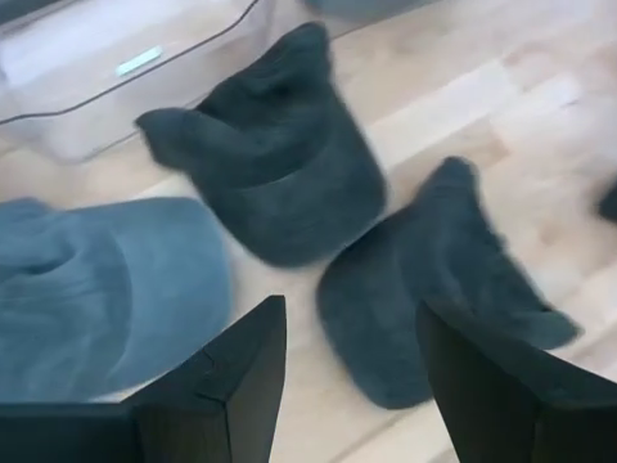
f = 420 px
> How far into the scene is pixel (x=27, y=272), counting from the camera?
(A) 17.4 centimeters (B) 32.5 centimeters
B
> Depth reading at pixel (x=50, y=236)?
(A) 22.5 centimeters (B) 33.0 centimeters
B
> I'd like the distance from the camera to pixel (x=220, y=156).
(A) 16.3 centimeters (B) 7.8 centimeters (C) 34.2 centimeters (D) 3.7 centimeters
C
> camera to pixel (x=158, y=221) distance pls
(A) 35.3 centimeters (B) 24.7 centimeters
A
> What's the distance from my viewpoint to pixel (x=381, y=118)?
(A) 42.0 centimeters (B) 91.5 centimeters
A
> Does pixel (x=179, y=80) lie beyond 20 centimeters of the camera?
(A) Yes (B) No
A
